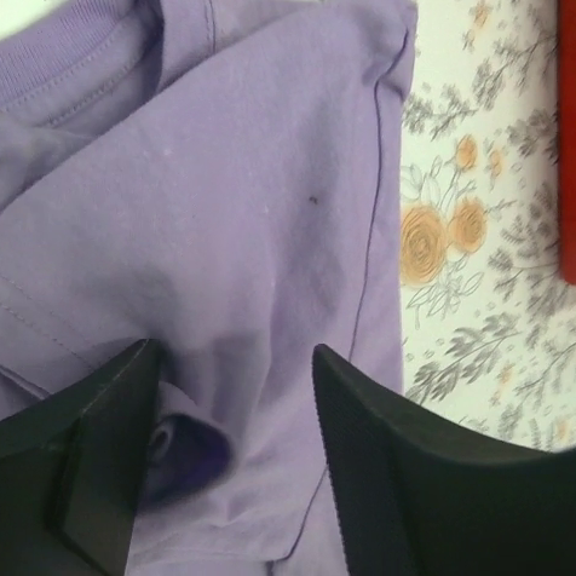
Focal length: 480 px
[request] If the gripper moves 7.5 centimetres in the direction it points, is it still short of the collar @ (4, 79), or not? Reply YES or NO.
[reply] NO
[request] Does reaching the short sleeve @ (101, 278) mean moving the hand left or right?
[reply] left
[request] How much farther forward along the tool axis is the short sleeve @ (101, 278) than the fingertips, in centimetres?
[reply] 0.8
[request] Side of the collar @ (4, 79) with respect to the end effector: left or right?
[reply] left
